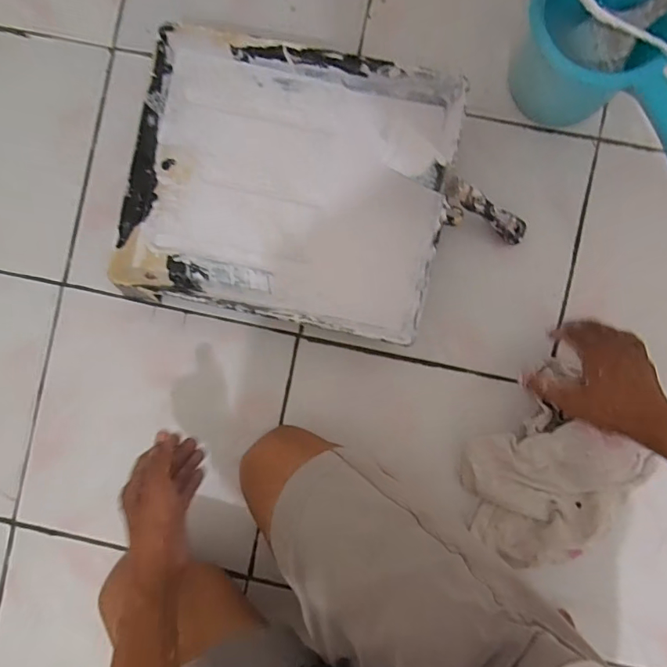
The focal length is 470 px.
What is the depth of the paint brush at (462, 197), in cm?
50.4
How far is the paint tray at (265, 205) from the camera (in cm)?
51.7
